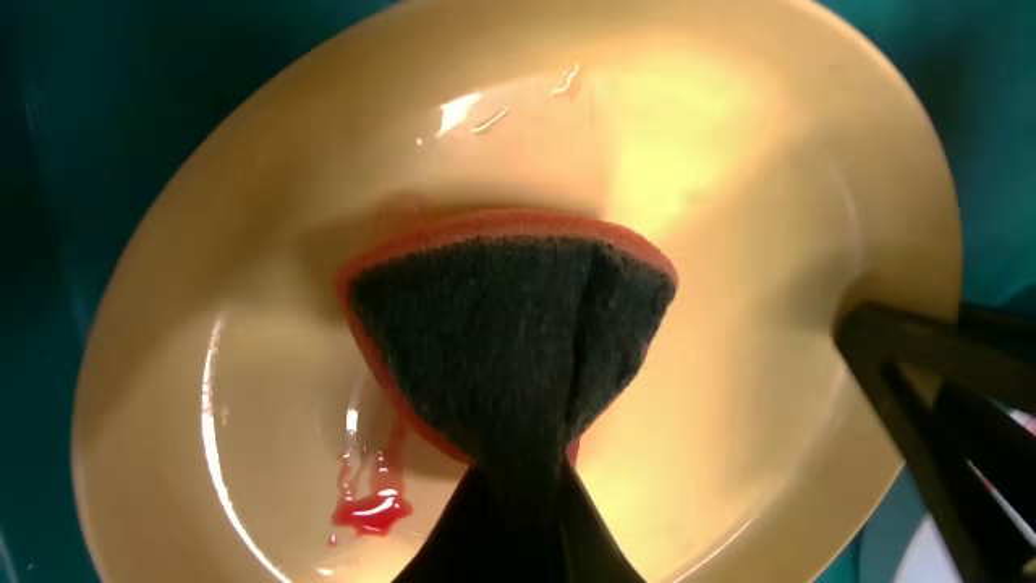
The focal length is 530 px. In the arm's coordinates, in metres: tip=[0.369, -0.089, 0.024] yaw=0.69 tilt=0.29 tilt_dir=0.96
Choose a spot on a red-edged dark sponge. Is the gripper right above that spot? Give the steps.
Red-edged dark sponge: at (502, 331)
Going straight down, the gripper lands at: (484, 400)
Offset right in the image ≈ -0.004 m
Offset up in the image ≈ 0.032 m
Image right, in the arm's axes = (cos(yaw), sin(yaw)) = (cos(0.69), sin(0.69)) = (0.771, 0.637)
Image up, in the arm's axes = (-sin(yaw), cos(yaw)) = (-0.637, 0.771)
Move = offset right × image right + offset up × image up = -0.004 × (0.771, 0.637) + 0.032 × (-0.637, 0.771) = (-0.023, 0.022) m
Target = tip + move = (0.369, -0.089) + (-0.023, 0.022) = (0.346, -0.067) m
Length of the move = √((-0.023)² + 0.022²) = 0.032 m
Lined up (within 0.02 m)? 0.032 ≥ 0.02, so no
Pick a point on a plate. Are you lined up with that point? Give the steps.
Plate: at (745, 180)
Going straight down, the gripper lands at: (484, 400)
Offset right in the image ≈ 0.059 m
Offset up in the image ≈ 0.047 m
Image right, in the arm's axes = (cos(yaw), sin(yaw)) = (cos(0.69), sin(0.69)) = (0.771, 0.637)
Image up, in the arm's axes = (-sin(yaw), cos(yaw)) = (-0.637, 0.771)
Move = offset right × image right + offset up × image up = 0.059 × (0.771, 0.637) + 0.047 × (-0.637, 0.771) = (0.016, 0.074) m
Target = tip + move = (0.369, -0.089) + (0.016, 0.074) = (0.385, -0.015) m
Length of the move = √(0.016² + 0.074²) = 0.076 m
Lined up (within 0.02 m)? 0.076 ≥ 0.02, so no
